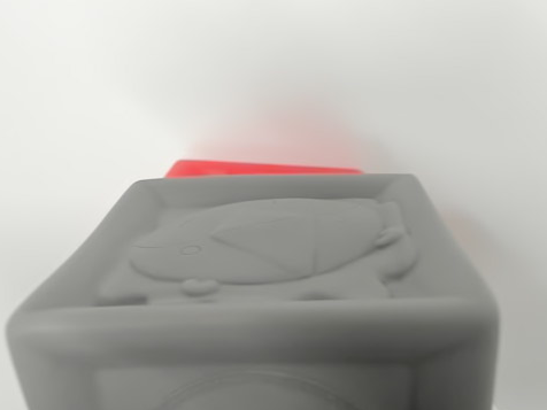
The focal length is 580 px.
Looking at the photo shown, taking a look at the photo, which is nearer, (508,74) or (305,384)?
(305,384)

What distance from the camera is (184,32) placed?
15.5 cm

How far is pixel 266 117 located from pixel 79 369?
101 mm

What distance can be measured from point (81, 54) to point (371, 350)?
4.76 inches

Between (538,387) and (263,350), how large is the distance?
0.14 meters

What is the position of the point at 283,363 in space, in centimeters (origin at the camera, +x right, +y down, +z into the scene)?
(0.1, 2.0, 7.1)

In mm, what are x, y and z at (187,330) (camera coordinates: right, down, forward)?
(-10, 15, 71)

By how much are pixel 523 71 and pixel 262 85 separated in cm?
7.0

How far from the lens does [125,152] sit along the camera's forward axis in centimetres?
16.3

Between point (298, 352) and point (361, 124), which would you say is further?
point (361, 124)

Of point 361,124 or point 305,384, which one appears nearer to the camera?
point 305,384

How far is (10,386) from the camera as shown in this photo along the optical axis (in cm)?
18.3

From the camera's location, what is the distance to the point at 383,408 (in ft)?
0.24

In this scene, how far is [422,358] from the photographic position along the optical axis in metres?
0.07

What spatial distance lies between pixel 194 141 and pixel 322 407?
10.3 centimetres

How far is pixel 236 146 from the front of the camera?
162 millimetres

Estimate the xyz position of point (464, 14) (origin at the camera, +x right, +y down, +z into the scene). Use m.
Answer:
(0.050, -0.049, 0.153)

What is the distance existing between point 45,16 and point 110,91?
0.080 ft

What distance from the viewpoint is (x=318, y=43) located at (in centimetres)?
15.5

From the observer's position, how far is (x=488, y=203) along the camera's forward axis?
0.17 m

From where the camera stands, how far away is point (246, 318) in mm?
71
